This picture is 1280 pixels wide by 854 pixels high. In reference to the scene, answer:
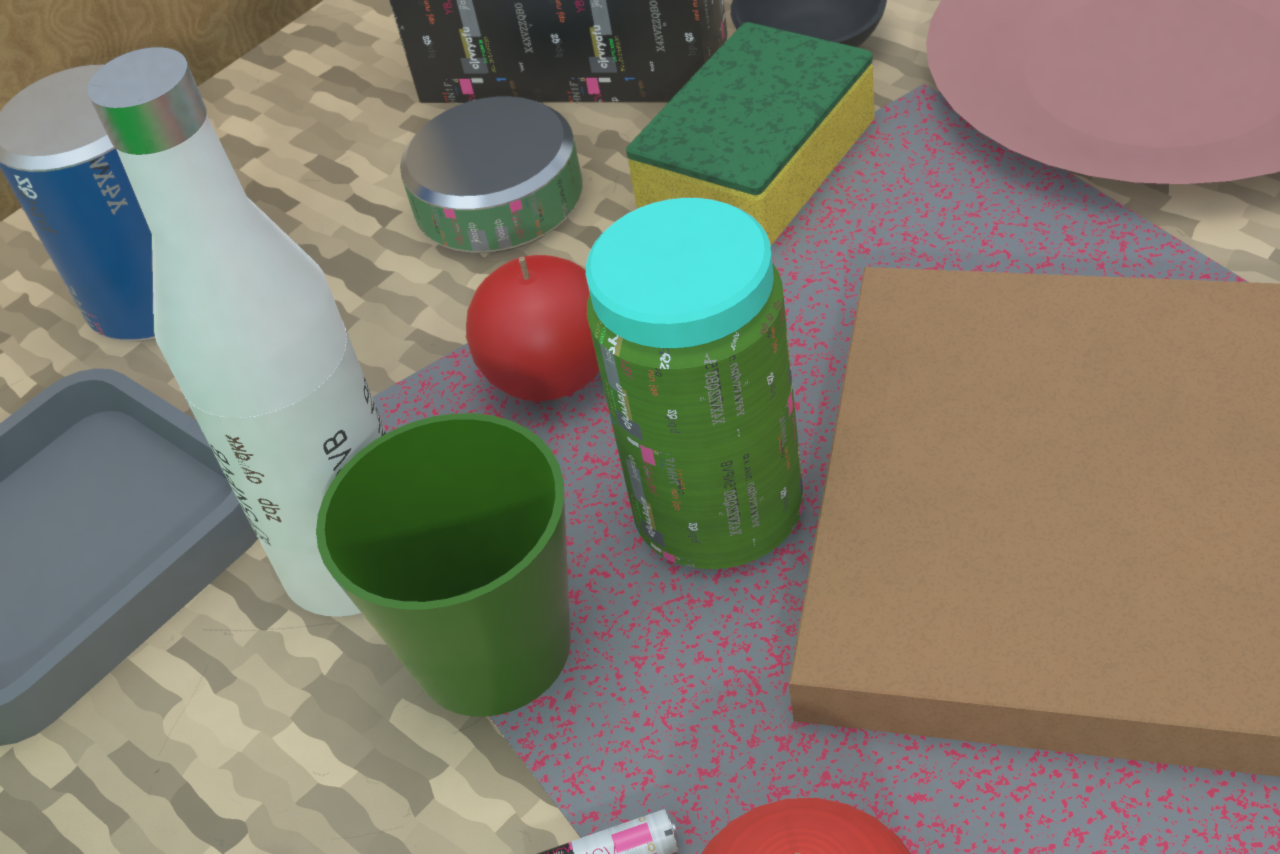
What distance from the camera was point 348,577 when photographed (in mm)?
526

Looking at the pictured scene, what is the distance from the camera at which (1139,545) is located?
1.781ft

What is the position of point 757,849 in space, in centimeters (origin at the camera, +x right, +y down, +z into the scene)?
(3.3, 12.0, 44.0)

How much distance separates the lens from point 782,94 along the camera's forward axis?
2.384 feet

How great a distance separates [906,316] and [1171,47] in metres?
0.25

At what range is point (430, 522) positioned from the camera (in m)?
0.57

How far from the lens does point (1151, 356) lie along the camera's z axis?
1.975 ft

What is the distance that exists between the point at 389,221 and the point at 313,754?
30.2cm

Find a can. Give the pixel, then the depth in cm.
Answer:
(492, 174), 72.6 cm

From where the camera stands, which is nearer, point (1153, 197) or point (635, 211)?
point (635, 211)

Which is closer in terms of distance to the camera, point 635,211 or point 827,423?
point 635,211

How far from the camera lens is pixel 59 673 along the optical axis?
584 millimetres

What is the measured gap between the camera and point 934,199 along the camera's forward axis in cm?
72.1

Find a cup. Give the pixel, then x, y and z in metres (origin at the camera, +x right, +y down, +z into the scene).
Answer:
(453, 541), at (-0.070, 0.043, 0.583)

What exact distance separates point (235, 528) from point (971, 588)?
11.50 inches

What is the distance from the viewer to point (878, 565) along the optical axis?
55.3cm

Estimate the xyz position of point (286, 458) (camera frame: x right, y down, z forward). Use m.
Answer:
(-0.123, 0.011, 0.537)

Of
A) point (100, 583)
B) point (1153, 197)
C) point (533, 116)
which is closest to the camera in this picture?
point (100, 583)

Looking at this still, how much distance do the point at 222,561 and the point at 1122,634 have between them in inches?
13.72
